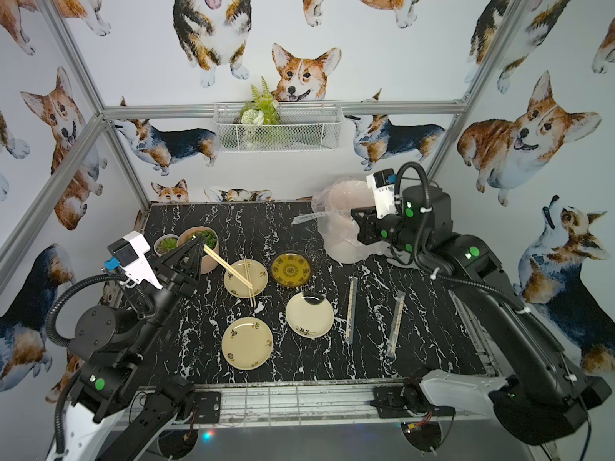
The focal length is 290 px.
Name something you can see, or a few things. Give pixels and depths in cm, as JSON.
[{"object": "cream plate", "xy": [246, 340], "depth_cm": 85.7}, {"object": "cream plate chipped right", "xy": [318, 318], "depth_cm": 89.7}]
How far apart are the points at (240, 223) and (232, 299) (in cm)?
33.4
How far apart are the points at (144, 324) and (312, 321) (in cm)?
56.9
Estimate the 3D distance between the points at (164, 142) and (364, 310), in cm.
91.9
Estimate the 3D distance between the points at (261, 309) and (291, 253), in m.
0.24
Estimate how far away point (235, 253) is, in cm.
107.3
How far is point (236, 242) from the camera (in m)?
1.11
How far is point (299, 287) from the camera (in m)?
0.98
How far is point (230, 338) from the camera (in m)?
0.87
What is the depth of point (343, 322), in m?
0.90
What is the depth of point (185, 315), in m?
0.92
